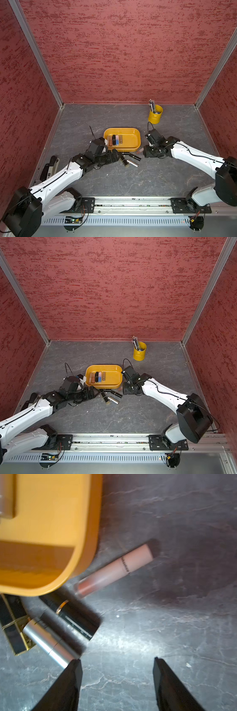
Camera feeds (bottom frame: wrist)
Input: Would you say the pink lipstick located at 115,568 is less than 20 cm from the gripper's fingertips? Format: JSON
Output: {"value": true}
